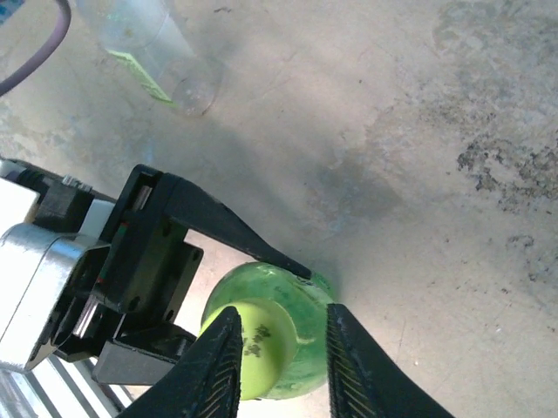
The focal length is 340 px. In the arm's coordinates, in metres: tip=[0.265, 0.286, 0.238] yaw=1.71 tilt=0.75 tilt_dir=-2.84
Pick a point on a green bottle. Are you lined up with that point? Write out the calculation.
Green bottle: at (299, 317)
Where the gripper would land, going straight down: (293, 319)
Gap right in the image: about -0.001 m
Gap up in the image: about -0.001 m
Image right, in the arm's axes = (cos(yaw), sin(yaw)) = (cos(1.71), sin(1.71)) = (-0.139, 0.990)
Image up, in the arm's axes = (-sin(yaw), cos(yaw)) = (-0.990, -0.139)
Move = gap right * image right + gap up * image up = -0.001 * (-0.139, 0.990) + (-0.001) * (-0.990, -0.139) = (0.001, -0.001) m
Goal = tip + move = (0.265, 0.286) + (0.001, -0.001) = (0.266, 0.285) m
Distance to move = sqrt(0.001^2 + (-0.001)^2) = 0.001 m
Lined up (within 0.02 m)? 0.001 < 0.02, so yes
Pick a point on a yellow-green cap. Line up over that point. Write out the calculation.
Yellow-green cap: at (268, 326)
Where the gripper would land, going straight down: (293, 319)
Gap right in the image: about -0.007 m
Gap up in the image: about -0.002 m
Image right, in the arm's axes = (cos(yaw), sin(yaw)) = (cos(1.71), sin(1.71)) = (-0.139, 0.990)
Image up, in the arm's axes = (-sin(yaw), cos(yaw)) = (-0.990, -0.139)
Move = gap right * image right + gap up * image up = -0.007 * (-0.139, 0.990) + (-0.002) * (-0.990, -0.139) = (0.003, -0.007) m
Goal = tip + move = (0.265, 0.286) + (0.003, -0.007) = (0.268, 0.279) m
Distance to move = sqrt(0.003^2 + (-0.007)^2) = 0.008 m
Already lined up (within 0.02 m)? 0.008 < 0.02, so yes
